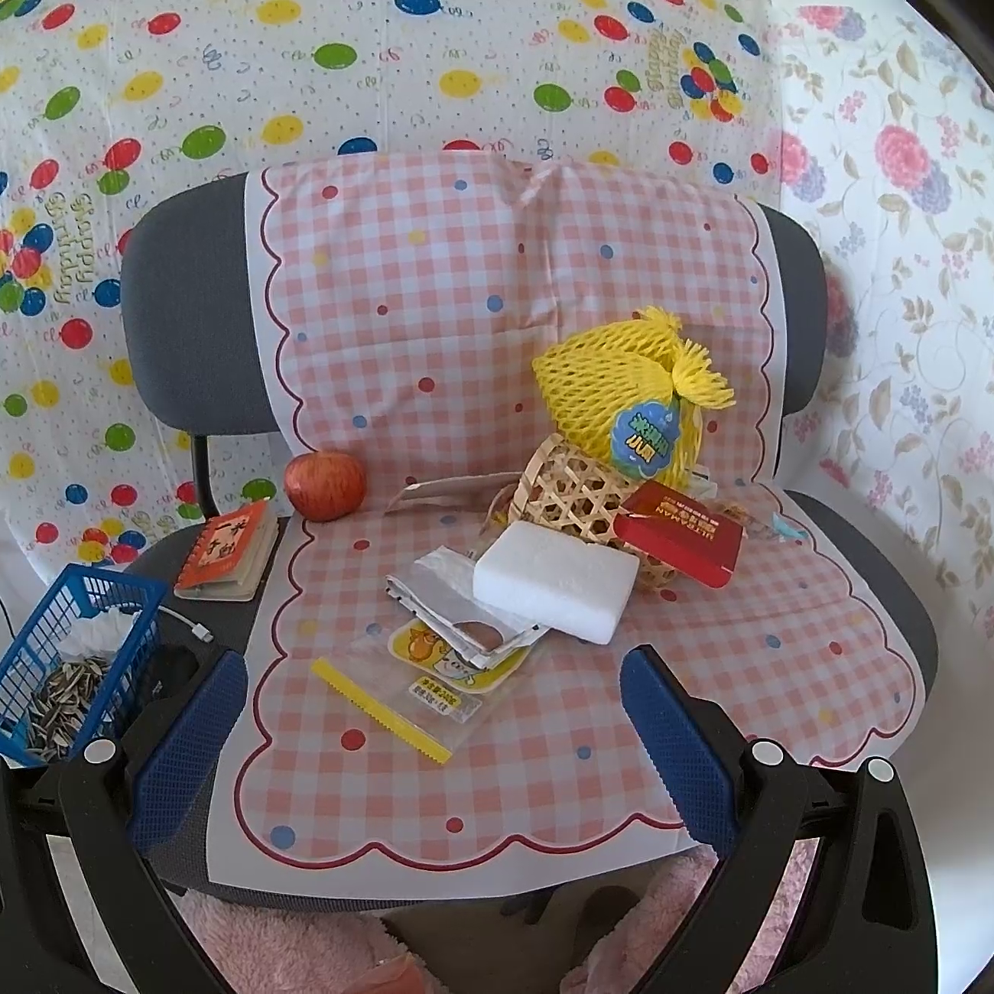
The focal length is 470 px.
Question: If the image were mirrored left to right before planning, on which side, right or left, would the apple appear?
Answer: right

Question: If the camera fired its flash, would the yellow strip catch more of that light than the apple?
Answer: yes

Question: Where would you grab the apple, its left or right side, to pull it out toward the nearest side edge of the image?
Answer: left

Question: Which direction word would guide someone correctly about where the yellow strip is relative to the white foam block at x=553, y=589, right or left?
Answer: left

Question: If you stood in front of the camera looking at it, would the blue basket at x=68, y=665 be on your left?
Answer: no

